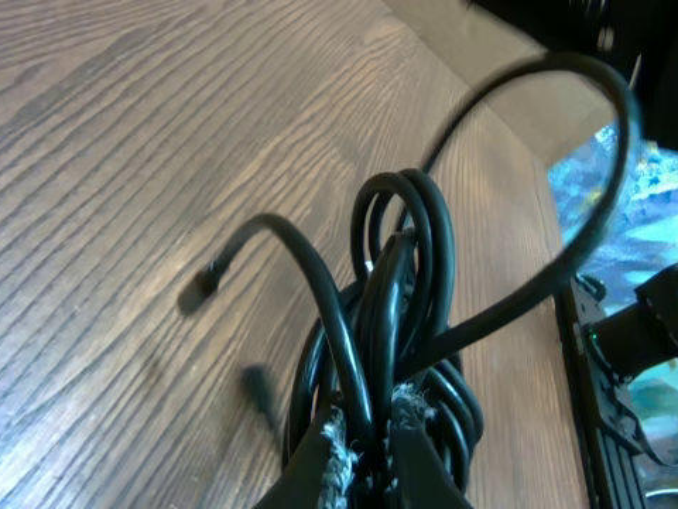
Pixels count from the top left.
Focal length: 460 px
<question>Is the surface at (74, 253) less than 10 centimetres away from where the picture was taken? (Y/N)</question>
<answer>N</answer>
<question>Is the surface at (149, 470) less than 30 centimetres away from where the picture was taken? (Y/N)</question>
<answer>Y</answer>
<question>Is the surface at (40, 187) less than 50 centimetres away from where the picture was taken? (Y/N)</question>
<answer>Y</answer>
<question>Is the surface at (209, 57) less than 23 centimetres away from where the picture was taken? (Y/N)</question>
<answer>N</answer>
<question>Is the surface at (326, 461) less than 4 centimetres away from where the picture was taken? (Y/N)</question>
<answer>N</answer>
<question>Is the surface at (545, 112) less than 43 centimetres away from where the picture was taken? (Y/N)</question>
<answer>N</answer>
